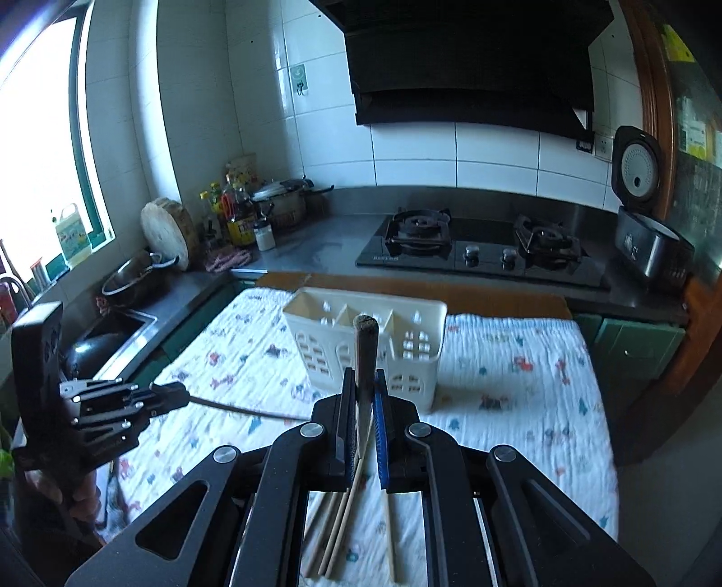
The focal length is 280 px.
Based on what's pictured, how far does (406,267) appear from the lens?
722 mm

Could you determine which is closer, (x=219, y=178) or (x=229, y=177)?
(x=229, y=177)

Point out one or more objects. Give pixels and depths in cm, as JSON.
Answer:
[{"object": "sink", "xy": [122, 325], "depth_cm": 66.5}]

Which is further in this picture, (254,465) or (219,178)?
(219,178)

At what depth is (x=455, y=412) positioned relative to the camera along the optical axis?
0.345 m

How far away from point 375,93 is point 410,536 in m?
1.165

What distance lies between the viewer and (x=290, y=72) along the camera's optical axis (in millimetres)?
838

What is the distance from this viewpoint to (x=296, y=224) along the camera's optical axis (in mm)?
1116

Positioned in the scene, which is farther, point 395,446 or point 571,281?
point 571,281

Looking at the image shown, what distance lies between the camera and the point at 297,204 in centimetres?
105.4

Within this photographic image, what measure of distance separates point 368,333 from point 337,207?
1.146 meters

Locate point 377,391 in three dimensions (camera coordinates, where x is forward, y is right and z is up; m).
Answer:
(0.102, 0.007, -0.032)

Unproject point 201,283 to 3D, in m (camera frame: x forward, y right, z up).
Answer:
(0.806, -0.521, 0.079)

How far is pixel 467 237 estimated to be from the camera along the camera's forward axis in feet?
2.761

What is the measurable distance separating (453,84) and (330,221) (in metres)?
0.722

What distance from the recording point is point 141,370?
0.560m

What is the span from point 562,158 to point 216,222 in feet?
4.459

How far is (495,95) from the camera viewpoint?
653mm
